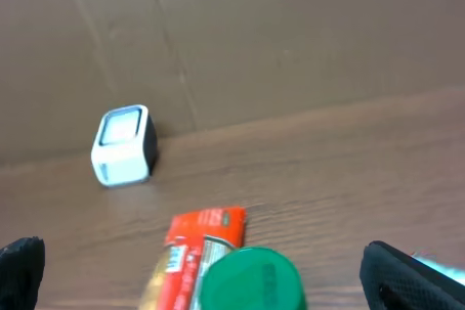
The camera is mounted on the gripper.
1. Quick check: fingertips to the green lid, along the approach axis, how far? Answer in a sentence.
That'd be 2.8 inches.
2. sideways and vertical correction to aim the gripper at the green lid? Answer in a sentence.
Translate 1.1 inches right and 3.8 inches down.
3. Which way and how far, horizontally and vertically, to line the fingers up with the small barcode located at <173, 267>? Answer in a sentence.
The offset is 1.1 inches left and 6.0 inches down.
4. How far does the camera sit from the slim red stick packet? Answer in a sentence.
I'd say 12.7 inches.
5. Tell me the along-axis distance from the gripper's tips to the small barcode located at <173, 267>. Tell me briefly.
Roughly 5.6 inches ahead of the tips.
